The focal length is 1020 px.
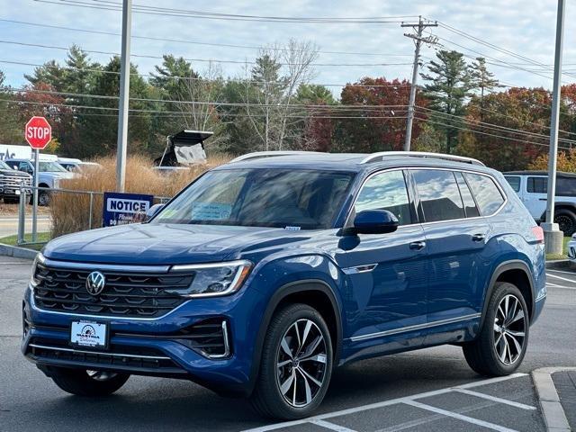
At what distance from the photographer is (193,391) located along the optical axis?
25.6ft

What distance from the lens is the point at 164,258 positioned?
6289mm

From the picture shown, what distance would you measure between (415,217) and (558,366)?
2559 millimetres

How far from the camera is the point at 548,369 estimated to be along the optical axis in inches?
354

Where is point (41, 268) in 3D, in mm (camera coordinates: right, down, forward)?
(-1633, 349, 6785)

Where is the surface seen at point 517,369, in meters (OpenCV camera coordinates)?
(2.04, 1.37, 9.11)

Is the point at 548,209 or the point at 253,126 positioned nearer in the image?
the point at 548,209

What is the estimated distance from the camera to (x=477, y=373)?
29.3 feet

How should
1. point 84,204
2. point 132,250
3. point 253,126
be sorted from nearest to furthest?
point 132,250, point 84,204, point 253,126

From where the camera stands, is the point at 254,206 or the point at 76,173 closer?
the point at 254,206

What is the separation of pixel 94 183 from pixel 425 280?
49.4 feet

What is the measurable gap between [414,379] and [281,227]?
7.40 feet

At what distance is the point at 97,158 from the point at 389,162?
657 inches

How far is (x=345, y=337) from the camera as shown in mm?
7105

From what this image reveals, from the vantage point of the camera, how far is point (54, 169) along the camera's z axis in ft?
137

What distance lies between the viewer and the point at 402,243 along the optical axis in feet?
25.0

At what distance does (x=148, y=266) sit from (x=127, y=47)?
1594 centimetres

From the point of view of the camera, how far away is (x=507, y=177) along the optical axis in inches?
1251

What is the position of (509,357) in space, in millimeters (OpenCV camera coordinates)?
(1919, 1226, 8844)

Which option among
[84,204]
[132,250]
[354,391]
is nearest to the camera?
[132,250]

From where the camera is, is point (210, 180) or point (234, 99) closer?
point (210, 180)

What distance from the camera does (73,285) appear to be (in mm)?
6539

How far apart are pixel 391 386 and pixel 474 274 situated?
1.14 meters
